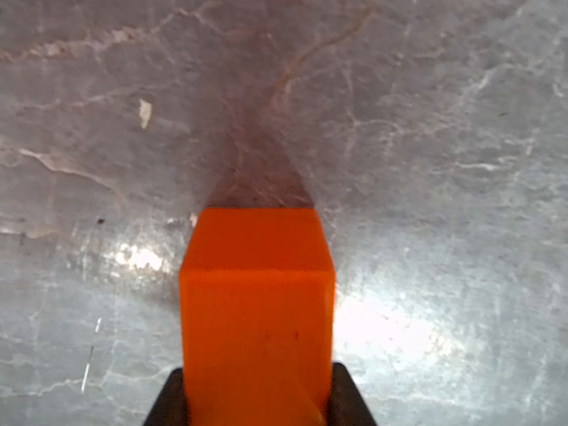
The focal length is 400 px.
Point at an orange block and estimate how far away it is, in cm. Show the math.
Pixel: (258, 272)
Edge pixels: (183, 363), (330, 363)
Apparent size = 330 − 183 = 147 px
True size ≈ 2.9 cm
Distance from the camera = focal length × true size ÷ apparent size = 400 × 2.9 ÷ 147 = 7.9 cm
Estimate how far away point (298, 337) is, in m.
0.076
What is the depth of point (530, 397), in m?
0.116
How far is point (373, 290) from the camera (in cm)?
10.8
